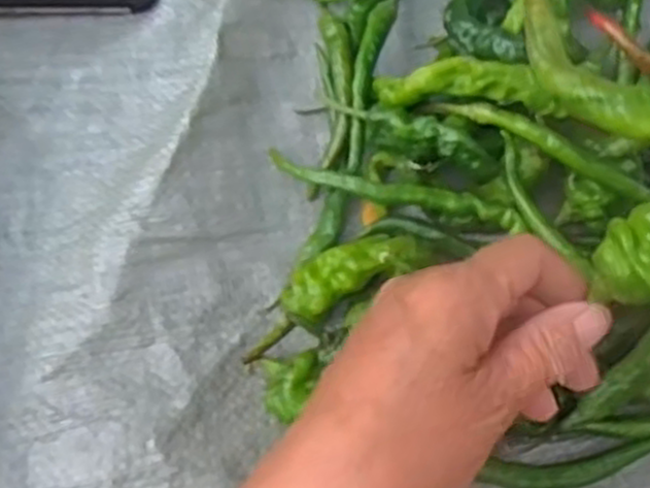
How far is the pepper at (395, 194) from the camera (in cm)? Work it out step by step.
Edge pixels: (271, 158), (522, 223)
Actual size ≈ 12.8 cm
Size in pixels = √((522 - 271)² + (223 - 158)²) = 259 px
Focal length ≈ 810 px
Distance from the camera = focal length · actual size / size in pixels = 810 · 12.8 / 259 = 40.0 cm
